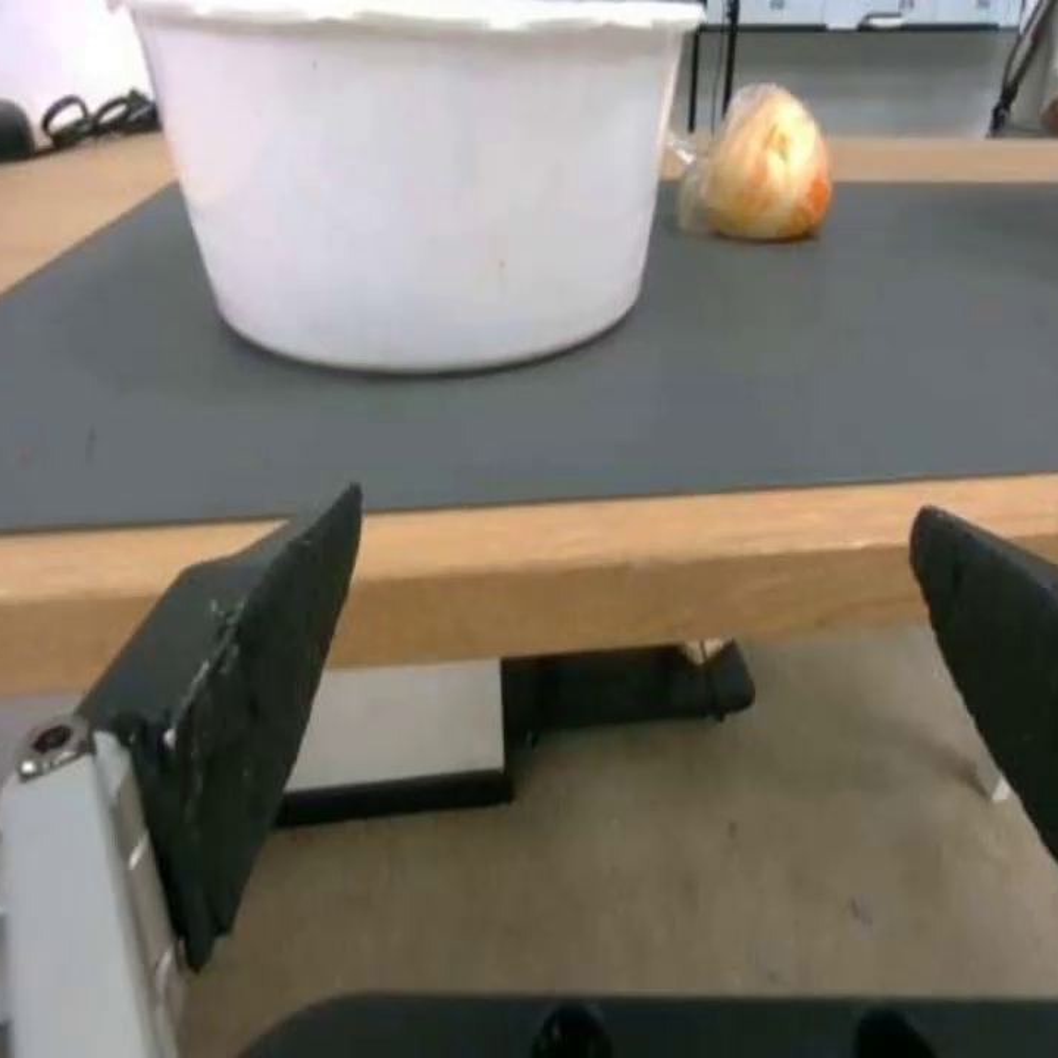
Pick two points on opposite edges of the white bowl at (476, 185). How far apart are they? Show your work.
True size ≈ 18.0 cm
Edge pixels: (182, 185), (656, 185)
Size in pixels = 656 - 182 = 474 px
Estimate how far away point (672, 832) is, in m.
1.148
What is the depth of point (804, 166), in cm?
40.8
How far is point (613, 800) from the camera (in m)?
1.186
